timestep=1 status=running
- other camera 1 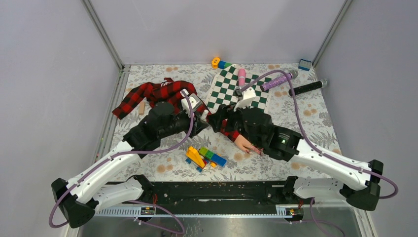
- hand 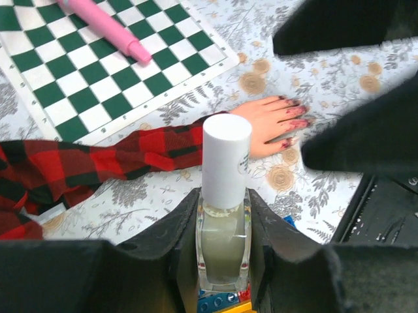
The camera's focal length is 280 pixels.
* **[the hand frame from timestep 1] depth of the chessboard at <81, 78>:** 46.3 cm
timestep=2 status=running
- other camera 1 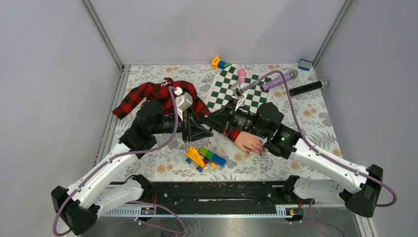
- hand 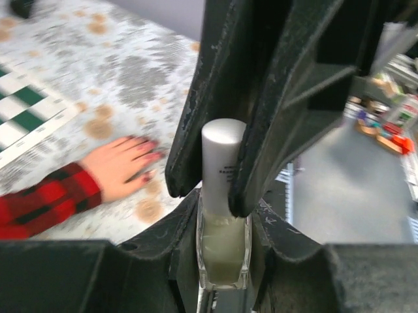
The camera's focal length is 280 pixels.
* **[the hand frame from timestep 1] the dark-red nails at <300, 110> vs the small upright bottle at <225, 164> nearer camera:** The small upright bottle
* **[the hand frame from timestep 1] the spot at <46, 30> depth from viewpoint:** 49.4 cm
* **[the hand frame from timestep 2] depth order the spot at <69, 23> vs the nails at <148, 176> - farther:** The spot at <69, 23>
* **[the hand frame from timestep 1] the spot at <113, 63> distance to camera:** 47.8 cm
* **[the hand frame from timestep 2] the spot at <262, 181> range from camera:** 8.8 cm
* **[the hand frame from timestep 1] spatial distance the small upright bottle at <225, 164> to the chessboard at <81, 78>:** 44.8 cm
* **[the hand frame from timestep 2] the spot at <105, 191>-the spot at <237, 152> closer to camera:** The spot at <237, 152>
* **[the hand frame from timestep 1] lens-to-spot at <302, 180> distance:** 42.3 cm
